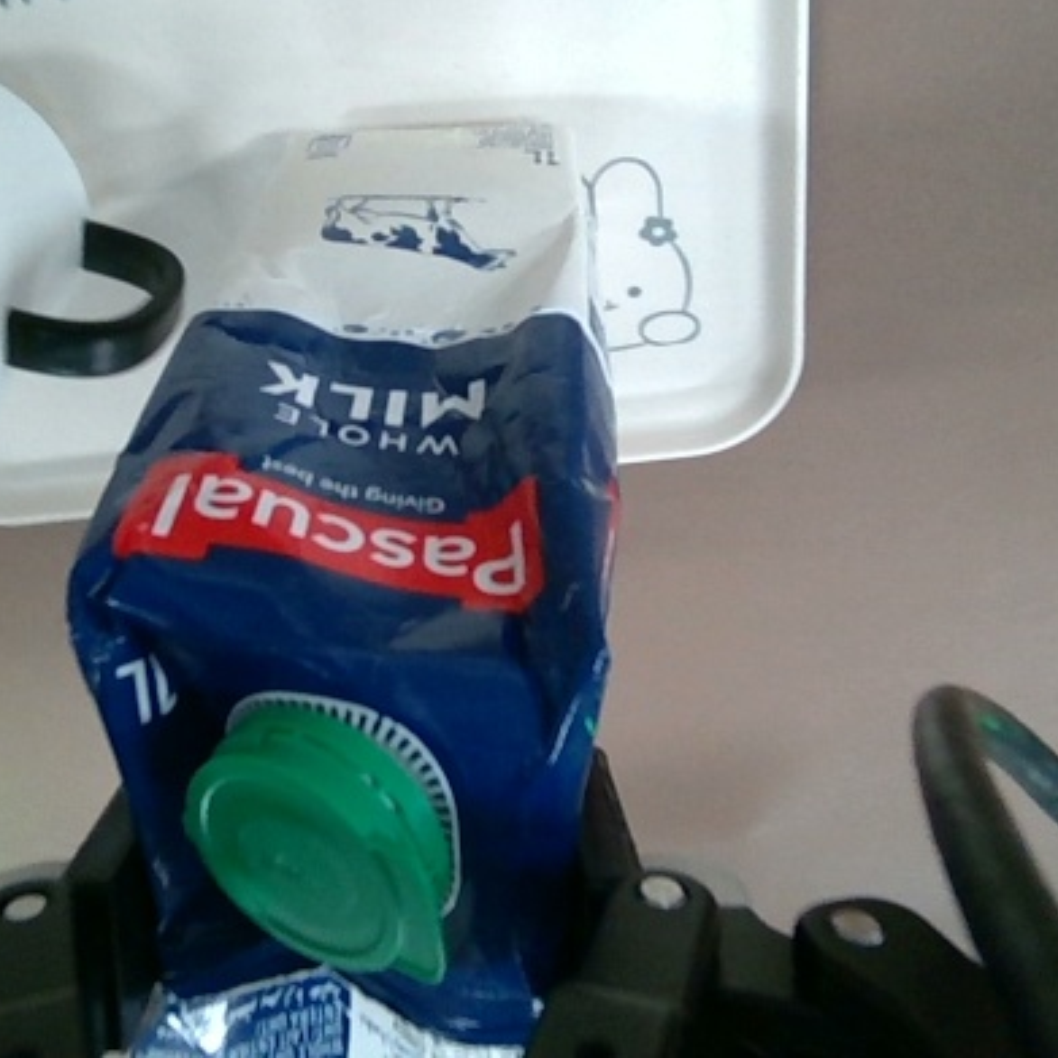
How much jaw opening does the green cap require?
3.3 cm
